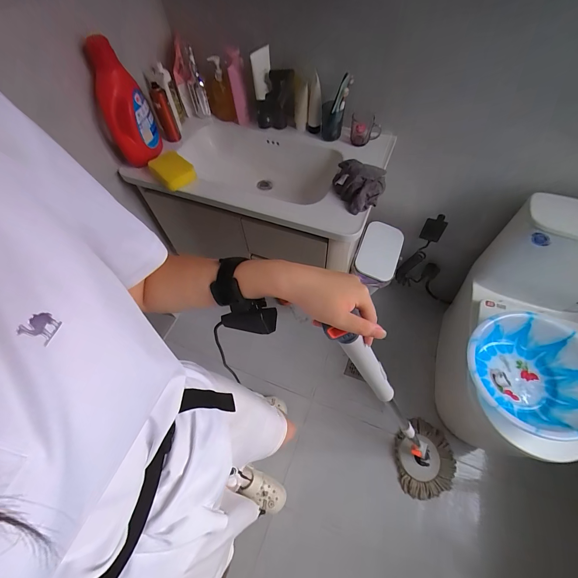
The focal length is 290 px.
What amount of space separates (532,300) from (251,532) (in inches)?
49.91

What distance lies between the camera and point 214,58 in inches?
31.68

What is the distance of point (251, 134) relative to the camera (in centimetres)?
96.2

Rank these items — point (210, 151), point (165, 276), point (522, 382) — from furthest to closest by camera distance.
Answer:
point (210, 151) → point (522, 382) → point (165, 276)

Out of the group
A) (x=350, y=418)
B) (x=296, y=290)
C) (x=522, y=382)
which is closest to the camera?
(x=296, y=290)

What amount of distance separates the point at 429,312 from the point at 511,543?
0.96 meters

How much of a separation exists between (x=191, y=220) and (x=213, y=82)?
424mm

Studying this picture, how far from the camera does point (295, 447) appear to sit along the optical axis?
1.17m

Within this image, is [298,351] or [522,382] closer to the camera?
[522,382]

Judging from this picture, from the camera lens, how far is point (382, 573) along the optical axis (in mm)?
989

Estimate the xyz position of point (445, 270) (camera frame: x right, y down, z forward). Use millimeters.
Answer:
(673, -80, 1247)

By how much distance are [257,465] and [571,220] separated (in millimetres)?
1259

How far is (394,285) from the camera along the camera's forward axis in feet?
4.64

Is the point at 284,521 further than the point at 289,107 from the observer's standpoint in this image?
Yes

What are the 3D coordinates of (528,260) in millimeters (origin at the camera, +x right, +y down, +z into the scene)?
(732, -86, 885)

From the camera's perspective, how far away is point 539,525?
114.4 cm

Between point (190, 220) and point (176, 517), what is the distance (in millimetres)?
795

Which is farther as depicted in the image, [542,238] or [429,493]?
[429,493]

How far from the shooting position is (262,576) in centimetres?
96.6

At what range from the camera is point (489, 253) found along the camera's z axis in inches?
40.30

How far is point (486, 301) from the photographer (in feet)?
3.22

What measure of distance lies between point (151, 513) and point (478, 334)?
874mm

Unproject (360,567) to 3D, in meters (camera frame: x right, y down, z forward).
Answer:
(0.246, 0.964, 1.002)
